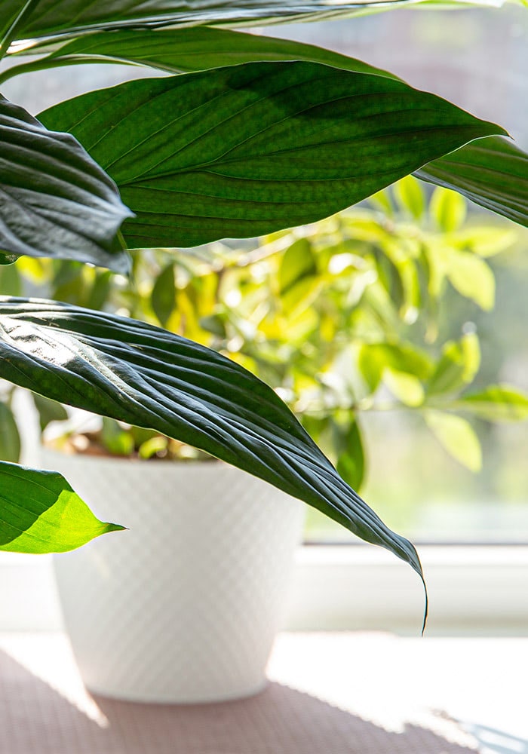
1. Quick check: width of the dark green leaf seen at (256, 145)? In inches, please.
approx. 2.4 in
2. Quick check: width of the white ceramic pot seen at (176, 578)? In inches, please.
approx. 5.3 in
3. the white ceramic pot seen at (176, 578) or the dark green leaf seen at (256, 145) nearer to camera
the dark green leaf
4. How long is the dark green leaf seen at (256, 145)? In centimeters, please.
approx. 16.6 cm
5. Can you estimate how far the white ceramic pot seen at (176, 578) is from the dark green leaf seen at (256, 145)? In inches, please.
approx. 12.5 in
